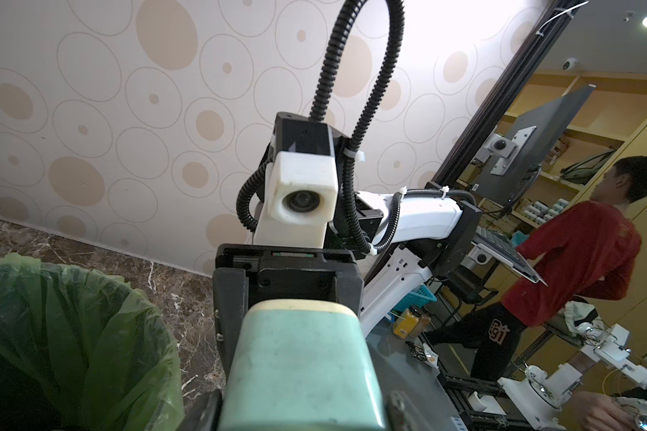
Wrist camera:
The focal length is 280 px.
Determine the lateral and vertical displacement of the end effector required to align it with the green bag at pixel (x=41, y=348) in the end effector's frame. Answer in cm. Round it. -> left by 25 and down by 11
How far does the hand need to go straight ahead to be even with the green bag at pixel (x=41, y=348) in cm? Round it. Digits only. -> 13
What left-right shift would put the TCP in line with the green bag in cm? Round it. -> left by 25
